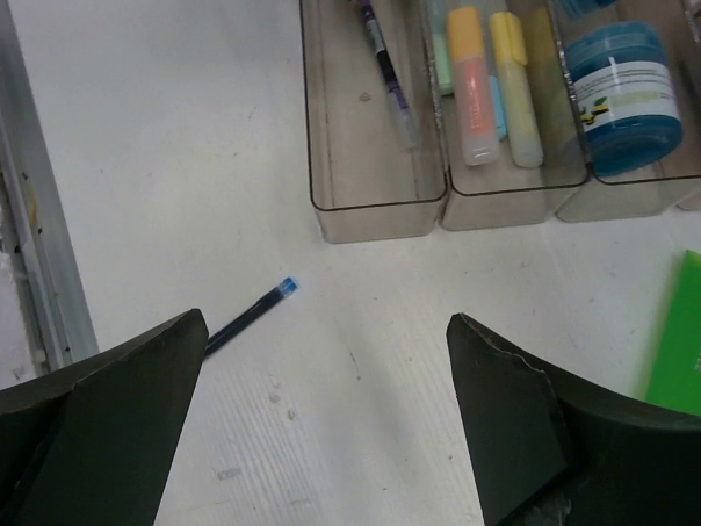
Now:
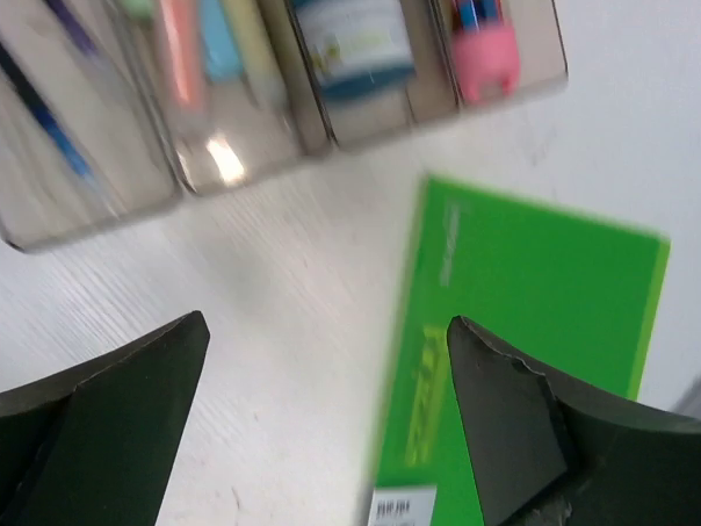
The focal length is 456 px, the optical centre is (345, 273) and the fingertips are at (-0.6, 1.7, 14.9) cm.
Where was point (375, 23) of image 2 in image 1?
[644, 85]
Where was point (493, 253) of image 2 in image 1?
out of view
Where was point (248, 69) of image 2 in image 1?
[512, 133]
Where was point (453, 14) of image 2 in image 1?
out of view
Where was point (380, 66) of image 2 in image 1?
[645, 118]
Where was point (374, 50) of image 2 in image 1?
[641, 104]
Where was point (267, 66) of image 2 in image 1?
[530, 132]
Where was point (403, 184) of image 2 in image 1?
[652, 260]
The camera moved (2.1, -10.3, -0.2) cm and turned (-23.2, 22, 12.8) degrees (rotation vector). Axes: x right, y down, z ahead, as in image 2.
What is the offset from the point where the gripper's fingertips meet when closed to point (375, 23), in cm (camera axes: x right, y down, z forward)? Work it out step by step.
Same point in image 1: (644, 85)
Lens distortion: small
Without the rotation = (644, 85) rotated by (23.2, -22, -12.8) degrees = (413, -190)
Disparity in y = -190 - 23 = -213 px
Pixels from centre = -190 - 273 = -463 px
Depth = (focal length * move down - pixels from centre * move ahead) / disparity = (456 * (-10.3) - (-463) * (-0.2)) / (-213) = (-4696.8 - 92.6) / (-213) = -4789.4 / (-213) = 22.5 cm
Right of the camera ≈ 1.5 cm
Down from the camera ≈ -12.5 cm
Offset = (right, down, depth) - fingertips = (1.5, -12.5, 22.5) - (-0.6, 1.7, 14.9) = (2.1, -14.2, 7.6) cm
Is that point where the fingertips would close? no
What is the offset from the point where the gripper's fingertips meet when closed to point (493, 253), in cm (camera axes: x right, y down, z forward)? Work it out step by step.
Same point in image 1: out of view, so can't triangulate
Estimated depth ≈ 32.5 cm
Right of the camera = (x - centre x) * depth / focal length = (493 - 345) * 32.5 / 456 = 10.5 cm
Down from the camera = (y - centre y) * depth / focal length = (253 - 273) * 32.5 / 456 = -1.4 cm
Offset = (right, down, depth) - fingertips = (10.5, -1.4, 32.5) - (-0.6, 1.7, 14.9) = (11.1, -3.1, 17.6) cm
Is that point where the fingertips would close? no
